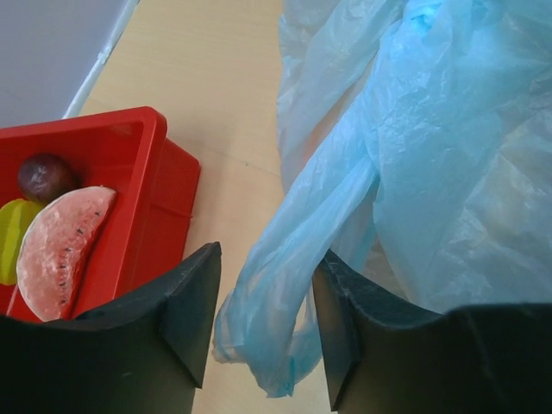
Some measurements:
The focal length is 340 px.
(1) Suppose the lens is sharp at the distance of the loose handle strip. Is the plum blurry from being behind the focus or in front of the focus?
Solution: Behind the focus.
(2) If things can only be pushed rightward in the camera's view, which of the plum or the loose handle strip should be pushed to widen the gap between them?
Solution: The loose handle strip.
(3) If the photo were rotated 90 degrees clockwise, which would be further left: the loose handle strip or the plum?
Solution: The loose handle strip.
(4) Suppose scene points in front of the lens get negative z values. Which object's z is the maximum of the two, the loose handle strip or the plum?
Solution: The loose handle strip.
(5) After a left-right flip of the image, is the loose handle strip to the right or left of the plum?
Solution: Left.
